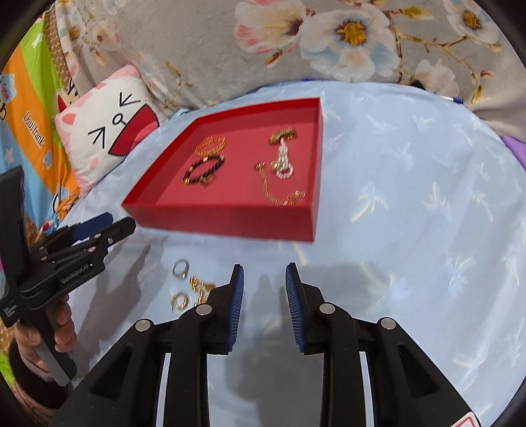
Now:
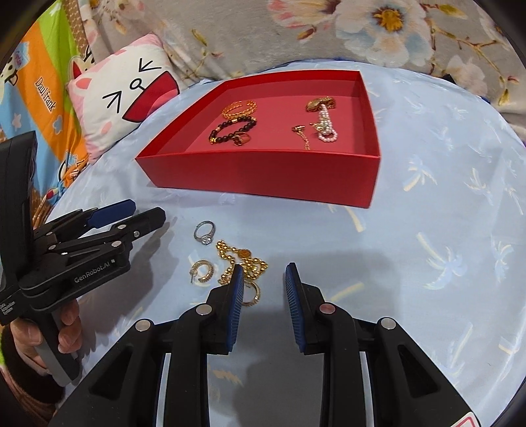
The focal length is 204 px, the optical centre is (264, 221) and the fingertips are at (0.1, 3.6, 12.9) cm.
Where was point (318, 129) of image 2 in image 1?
[275, 166]
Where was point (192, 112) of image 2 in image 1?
[169, 152]
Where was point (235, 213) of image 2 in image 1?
[204, 252]
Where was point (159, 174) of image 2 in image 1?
[143, 217]
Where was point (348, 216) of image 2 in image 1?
[294, 252]
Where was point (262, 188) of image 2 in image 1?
[225, 229]
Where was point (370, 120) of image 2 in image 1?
[317, 157]
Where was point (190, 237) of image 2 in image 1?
[170, 272]
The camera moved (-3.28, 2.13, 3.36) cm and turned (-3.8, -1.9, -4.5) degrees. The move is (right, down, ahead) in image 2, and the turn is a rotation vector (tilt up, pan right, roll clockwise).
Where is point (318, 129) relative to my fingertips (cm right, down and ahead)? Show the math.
Match in image 1: (275, 166)
Lens distortion: too large to triangulate
Estimated depth ≈ 20.4 cm
Right of the camera ≈ 6.0 cm
Down from the camera ≈ -10.2 cm
Offset = (right, down, depth) - fingertips = (6.0, -10.2, 20.4) - (0.1, 3.6, 12.9) = (5.9, -13.8, 7.5) cm
Is that point where the fingertips would close? no
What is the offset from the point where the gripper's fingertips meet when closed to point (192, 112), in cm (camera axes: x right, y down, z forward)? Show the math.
Match in image 1: (169, 152)
Lens distortion: too large to triangulate
Estimated depth ≈ 25.9 cm
Right of the camera ≈ -10.8 cm
Down from the camera ≈ -16.2 cm
Offset = (right, down, depth) - fingertips = (-10.8, -16.2, 25.9) - (0.1, 3.6, 12.9) = (-10.9, -19.8, 13.0) cm
Is that point where the fingertips would close? no
